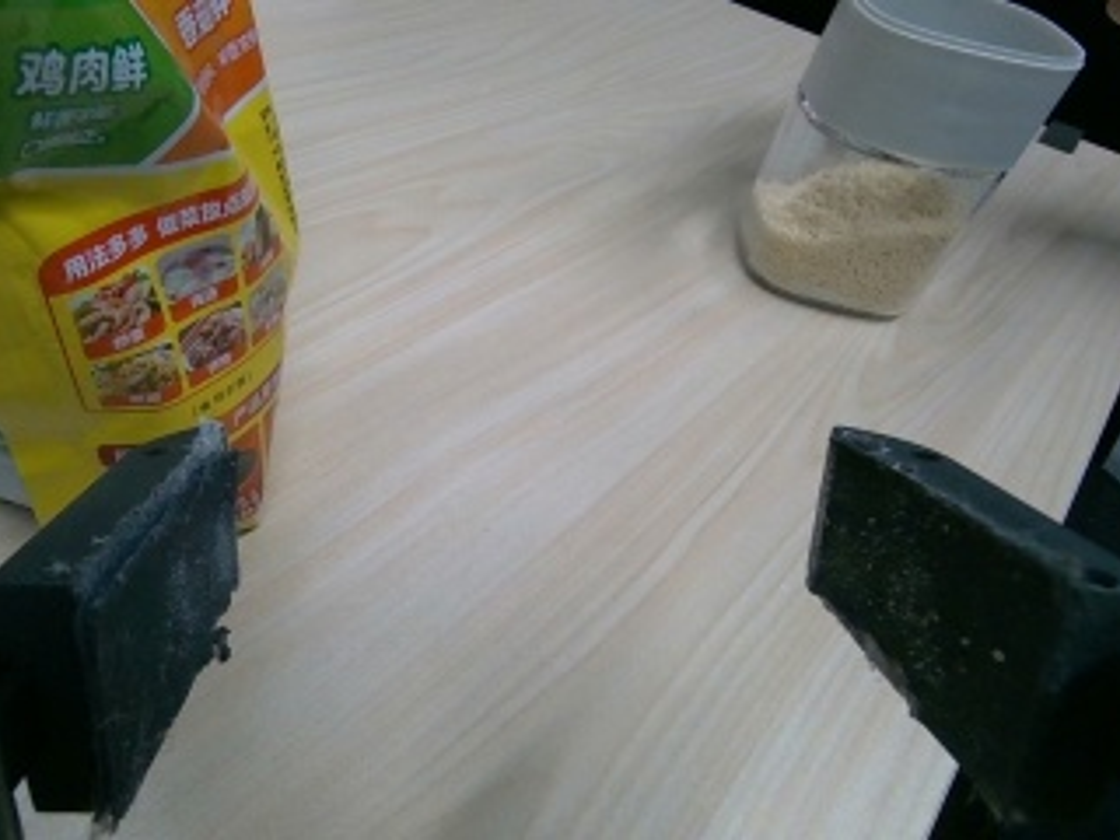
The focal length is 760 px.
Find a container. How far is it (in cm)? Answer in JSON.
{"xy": [936, 78], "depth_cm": 24.0}
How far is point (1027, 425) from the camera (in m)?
0.278
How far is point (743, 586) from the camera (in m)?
0.209
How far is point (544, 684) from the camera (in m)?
0.180
